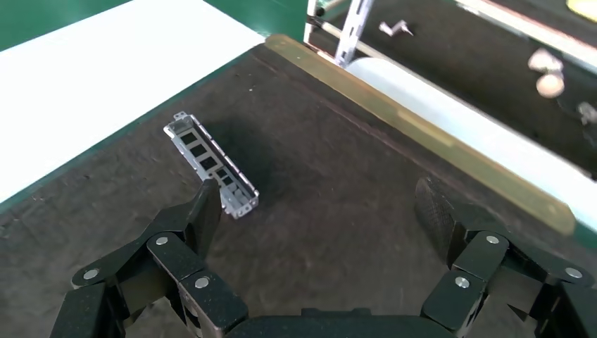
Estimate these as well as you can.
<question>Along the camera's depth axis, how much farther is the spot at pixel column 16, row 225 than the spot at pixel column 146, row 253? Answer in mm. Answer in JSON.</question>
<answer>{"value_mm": 153}</answer>
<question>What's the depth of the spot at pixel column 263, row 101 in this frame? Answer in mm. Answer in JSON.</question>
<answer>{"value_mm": 382}</answer>
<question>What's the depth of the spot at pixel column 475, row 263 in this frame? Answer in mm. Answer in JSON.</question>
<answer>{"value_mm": 92}</answer>
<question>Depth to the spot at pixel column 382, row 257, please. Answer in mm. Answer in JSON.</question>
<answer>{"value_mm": 327}</answer>
